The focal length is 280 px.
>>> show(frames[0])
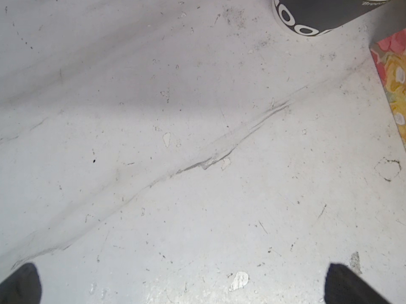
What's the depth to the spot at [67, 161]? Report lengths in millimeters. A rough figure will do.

242 mm

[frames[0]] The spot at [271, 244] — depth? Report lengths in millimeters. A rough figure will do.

264 mm

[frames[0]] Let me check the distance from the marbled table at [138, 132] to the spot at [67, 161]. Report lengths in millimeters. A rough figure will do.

65 mm

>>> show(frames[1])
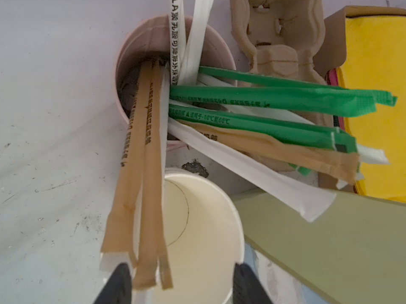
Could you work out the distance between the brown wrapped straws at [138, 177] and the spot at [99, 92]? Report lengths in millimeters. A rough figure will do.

197 mm

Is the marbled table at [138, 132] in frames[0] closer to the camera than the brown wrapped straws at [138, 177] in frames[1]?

no

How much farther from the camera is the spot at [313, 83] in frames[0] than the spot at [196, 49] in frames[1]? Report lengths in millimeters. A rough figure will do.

58 mm

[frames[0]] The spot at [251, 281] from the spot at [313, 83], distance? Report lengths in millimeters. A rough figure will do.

174 mm

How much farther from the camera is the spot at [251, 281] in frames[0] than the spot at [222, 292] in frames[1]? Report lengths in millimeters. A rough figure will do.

74 mm

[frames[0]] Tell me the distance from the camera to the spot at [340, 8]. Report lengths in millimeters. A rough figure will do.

188 mm

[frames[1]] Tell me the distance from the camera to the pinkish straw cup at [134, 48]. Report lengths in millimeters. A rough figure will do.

223 mm

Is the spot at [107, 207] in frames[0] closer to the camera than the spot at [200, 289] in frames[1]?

no

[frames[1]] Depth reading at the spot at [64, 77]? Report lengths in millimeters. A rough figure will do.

291 mm

